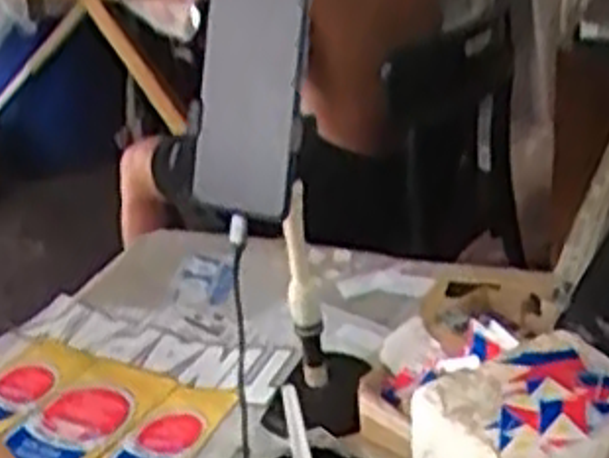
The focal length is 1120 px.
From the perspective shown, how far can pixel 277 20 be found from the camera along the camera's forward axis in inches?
29.93

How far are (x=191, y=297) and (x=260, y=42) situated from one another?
43.7 centimetres

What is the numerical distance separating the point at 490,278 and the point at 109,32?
1.51m

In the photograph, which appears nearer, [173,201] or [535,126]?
[173,201]

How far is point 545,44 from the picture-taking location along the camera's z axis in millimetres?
2631

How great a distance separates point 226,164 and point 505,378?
245 mm

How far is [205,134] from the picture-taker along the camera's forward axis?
800 millimetres

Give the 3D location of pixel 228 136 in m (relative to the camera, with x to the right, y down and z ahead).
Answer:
(-0.052, -0.064, 0.791)

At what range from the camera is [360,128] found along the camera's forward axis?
183.2 cm

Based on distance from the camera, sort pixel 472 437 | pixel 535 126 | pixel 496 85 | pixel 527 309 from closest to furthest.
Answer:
pixel 472 437, pixel 527 309, pixel 496 85, pixel 535 126

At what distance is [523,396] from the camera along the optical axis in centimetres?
74.1

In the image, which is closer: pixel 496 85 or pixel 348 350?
pixel 348 350

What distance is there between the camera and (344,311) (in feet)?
3.52

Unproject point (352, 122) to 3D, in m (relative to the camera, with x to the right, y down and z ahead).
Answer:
(0.078, -0.171, 1.829)

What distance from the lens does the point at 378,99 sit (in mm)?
1786

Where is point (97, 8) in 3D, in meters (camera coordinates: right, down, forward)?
(-0.423, -0.450, 2.377)

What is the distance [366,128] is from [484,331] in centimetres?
97.4

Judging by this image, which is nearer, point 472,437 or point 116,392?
point 472,437

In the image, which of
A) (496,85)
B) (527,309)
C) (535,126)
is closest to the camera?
(527,309)

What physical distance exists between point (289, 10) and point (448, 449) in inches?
12.21

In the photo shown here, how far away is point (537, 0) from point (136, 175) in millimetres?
1062

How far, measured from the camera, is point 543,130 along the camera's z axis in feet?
8.86

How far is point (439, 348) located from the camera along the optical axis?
92.9 cm
